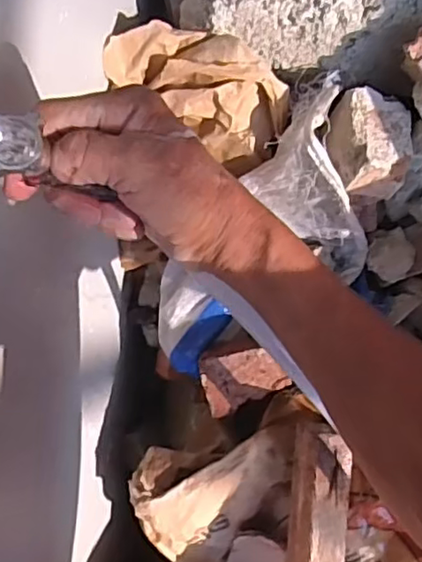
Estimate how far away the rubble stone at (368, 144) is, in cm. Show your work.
Endpoints: (368, 86), (368, 203)
Real size ~ 12.0 cm
Size in pixels = 203 - 86 = 117 px
Focal length ~ 610 px
Depth = focal length * real size / size in pixels = 610 * 12.0 / 117 = 62.6 cm
